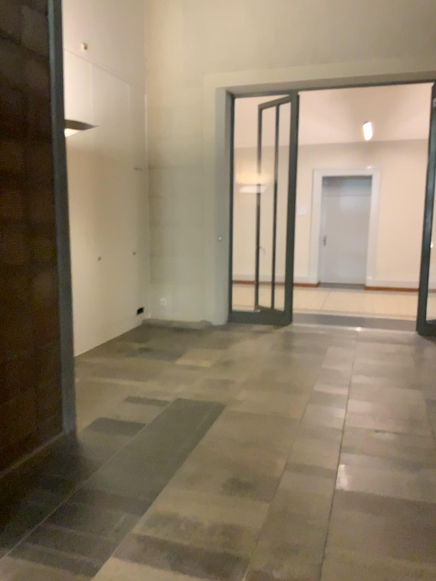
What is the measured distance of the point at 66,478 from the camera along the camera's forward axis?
2.82 metres

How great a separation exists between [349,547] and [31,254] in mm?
2322

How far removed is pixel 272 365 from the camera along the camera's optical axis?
16.2 feet

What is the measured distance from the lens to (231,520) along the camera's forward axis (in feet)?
8.01

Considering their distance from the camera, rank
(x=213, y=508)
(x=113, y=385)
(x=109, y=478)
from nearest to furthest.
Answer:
(x=213, y=508) → (x=109, y=478) → (x=113, y=385)

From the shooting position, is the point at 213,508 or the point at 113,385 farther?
the point at 113,385

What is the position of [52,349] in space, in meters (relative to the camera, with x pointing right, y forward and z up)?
(-1.07, 3.17, -0.42)

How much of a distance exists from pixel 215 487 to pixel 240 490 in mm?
140

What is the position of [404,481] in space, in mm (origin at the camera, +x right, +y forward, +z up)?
(1080, 2816, -1138)

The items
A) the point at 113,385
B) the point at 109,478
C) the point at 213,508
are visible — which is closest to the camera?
the point at 213,508

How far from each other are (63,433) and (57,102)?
2159 mm

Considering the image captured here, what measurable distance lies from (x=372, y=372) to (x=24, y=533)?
344cm

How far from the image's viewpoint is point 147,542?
7.45 feet

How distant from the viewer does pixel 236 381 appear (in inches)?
176

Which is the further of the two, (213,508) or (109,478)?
(109,478)

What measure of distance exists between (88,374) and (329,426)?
7.47 feet

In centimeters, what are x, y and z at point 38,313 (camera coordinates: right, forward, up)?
(-110, 302, -18)

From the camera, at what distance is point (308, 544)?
7.43 ft

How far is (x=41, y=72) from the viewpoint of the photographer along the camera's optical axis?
290cm

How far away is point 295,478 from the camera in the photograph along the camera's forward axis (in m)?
2.83

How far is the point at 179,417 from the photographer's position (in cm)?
368

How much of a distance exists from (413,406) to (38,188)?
3219 mm
